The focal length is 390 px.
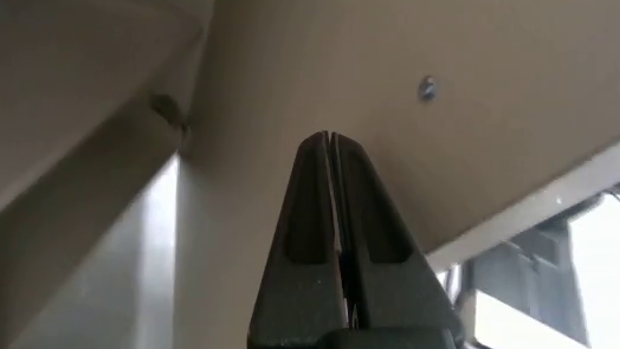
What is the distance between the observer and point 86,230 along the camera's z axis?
570mm

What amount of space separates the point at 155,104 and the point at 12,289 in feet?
1.043

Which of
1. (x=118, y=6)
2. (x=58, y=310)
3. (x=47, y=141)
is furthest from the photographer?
(x=58, y=310)

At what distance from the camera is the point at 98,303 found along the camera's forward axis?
640 mm

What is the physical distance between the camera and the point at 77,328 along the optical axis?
60.9 centimetres

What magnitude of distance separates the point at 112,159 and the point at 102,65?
0.282 m

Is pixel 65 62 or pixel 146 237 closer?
pixel 65 62

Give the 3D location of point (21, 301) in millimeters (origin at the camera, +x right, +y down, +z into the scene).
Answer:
(-373, 164, 492)

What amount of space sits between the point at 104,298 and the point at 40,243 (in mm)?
163

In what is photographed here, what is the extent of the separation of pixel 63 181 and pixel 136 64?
0.289 meters

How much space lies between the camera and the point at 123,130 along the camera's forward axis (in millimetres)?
658

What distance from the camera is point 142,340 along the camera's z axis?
642 millimetres

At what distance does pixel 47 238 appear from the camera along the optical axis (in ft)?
1.771

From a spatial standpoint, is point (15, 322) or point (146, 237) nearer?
point (15, 322)

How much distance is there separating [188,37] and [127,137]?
272 millimetres

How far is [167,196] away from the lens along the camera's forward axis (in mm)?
781

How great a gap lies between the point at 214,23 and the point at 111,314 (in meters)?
0.499

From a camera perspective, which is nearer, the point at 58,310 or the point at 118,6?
the point at 118,6

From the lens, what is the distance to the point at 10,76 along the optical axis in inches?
13.62

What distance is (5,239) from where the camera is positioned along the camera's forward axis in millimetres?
514

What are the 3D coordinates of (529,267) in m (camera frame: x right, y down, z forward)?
(0.247, 0.105, 0.440)

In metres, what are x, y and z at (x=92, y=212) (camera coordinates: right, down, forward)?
(-0.334, 0.058, 0.586)

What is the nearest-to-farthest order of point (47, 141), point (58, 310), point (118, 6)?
point (47, 141) < point (118, 6) < point (58, 310)
